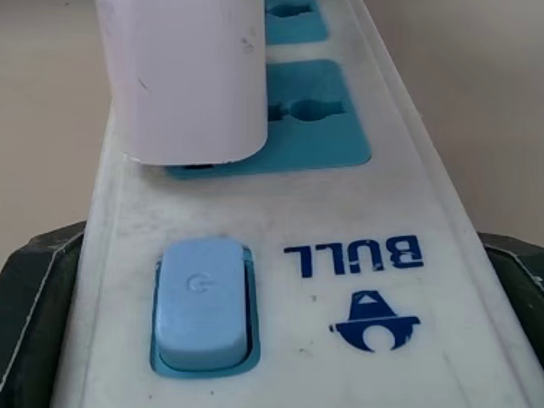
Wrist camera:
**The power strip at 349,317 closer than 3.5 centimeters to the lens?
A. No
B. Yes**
A

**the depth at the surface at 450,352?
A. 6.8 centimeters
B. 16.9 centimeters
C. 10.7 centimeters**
A

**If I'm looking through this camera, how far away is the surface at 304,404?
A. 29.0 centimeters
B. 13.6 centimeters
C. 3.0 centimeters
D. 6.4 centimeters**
D

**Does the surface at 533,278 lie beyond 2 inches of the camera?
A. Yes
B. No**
A

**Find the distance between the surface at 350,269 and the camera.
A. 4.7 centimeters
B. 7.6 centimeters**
B

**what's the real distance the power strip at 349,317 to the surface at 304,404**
1.2 centimeters

